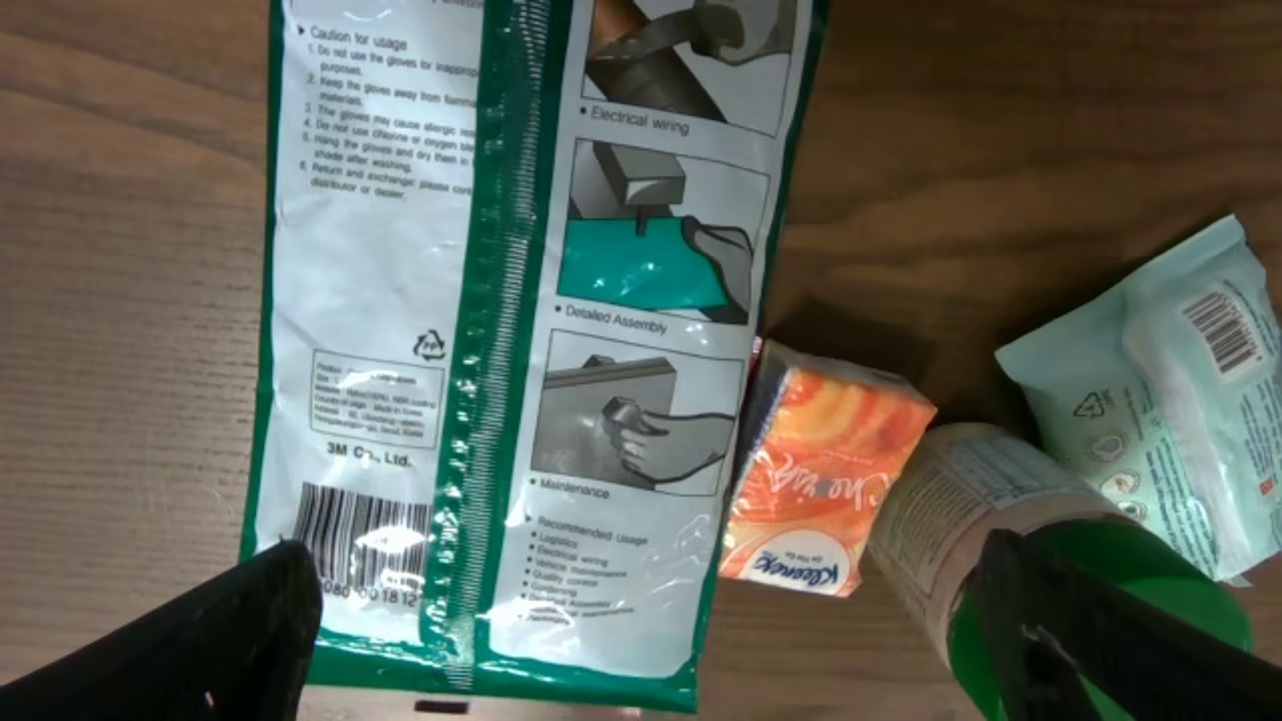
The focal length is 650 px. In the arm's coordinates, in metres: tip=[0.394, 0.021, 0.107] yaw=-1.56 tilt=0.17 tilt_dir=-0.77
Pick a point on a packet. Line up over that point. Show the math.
Packet: at (505, 343)
Going straight down, the gripper lands at: (600, 398)
Offset right in the image ~ -0.024 m
Offset up in the image ~ 0.014 m
Image right, in the arm's axes = (cos(yaw), sin(yaw)) = (cos(-1.56), sin(-1.56)) = (0.011, -1.000)
Image up, in the arm's axes = (-sin(yaw), cos(yaw)) = (1.000, 0.011)
Move = offset right * image right + offset up * image up = -0.024 * (0.011, -1.000) + 0.014 * (1.000, 0.011) = (0.014, 0.024) m
Target = tip + move = (0.394, 0.021) + (0.014, 0.024) = (0.408, 0.045) m
Distance to move = sqrt(0.014**2 + 0.024**2) = 0.028 m
Lined up before the move (within 0.02 m)? 0.028 >= 0.02, so no
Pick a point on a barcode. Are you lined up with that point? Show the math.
Barcode: at (363, 531)
Going straight down, the gripper lands at: (600, 398)
Offset right in the image ~ -0.065 m
Offset up in the image ~ -0.038 m
Image right, in the arm's axes = (cos(yaw), sin(yaw)) = (cos(-1.56), sin(-1.56)) = (0.011, -1.000)
Image up, in the arm's axes = (-sin(yaw), cos(yaw)) = (1.000, 0.011)
Move = offset right * image right + offset up * image up = -0.065 * (0.011, -1.000) + (-0.038) * (1.000, 0.011) = (-0.039, 0.065) m
Target = tip + move = (0.394, 0.021) + (-0.039, 0.065) = (0.355, 0.086) m
Distance to move = sqrt((-0.039)**2 + 0.065**2) = 0.076 m
Lined up (within 0.02 m)? 0.076 >= 0.02, so no
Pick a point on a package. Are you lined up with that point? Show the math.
Package: at (1146, 373)
Going straight down, the gripper lands at: (600, 398)
Offset right in the image ~ 0.173 m
Offset up in the image ~ -0.004 m
Image right, in the arm's axes = (cos(yaw), sin(yaw)) = (cos(-1.56), sin(-1.56)) = (0.011, -1.000)
Image up, in the arm's axes = (-sin(yaw), cos(yaw)) = (1.000, 0.011)
Move = offset right * image right + offset up * image up = 0.173 * (0.011, -1.000) + (-0.004) * (1.000, 0.011) = (-0.002, -0.173) m
Target = tip + move = (0.394, 0.021) + (-0.002, -0.173) = (0.392, -0.152) m
Distance to move = sqrt((-0.002)**2 + (-0.173)**2) = 0.173 m
Lined up (within 0.02 m)? 0.173 >= 0.02, so no
